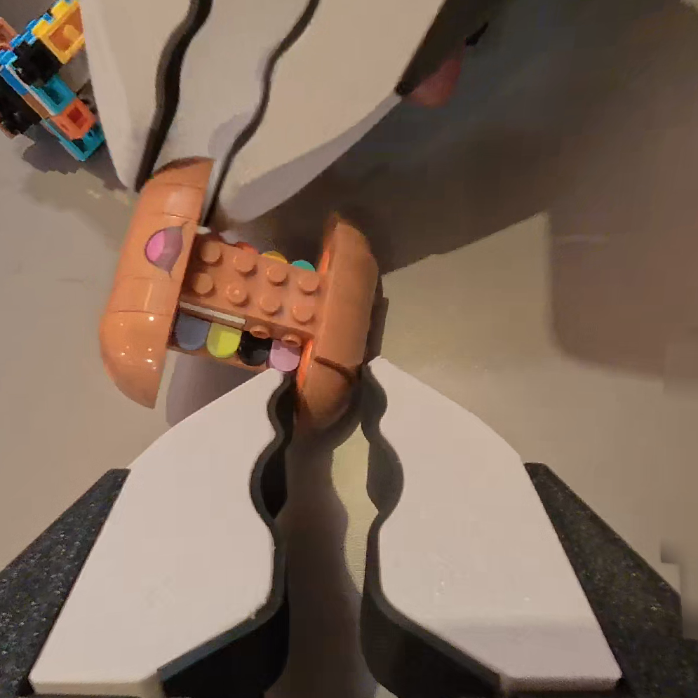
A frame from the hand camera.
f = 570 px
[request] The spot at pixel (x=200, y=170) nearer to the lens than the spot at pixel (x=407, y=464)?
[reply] No.
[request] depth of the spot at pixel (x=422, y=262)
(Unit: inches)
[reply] 6.6
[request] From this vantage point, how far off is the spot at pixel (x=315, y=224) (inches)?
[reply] 7.0
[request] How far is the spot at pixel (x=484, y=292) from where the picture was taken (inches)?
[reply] 6.3
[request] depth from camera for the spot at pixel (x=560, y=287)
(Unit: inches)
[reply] 6.2
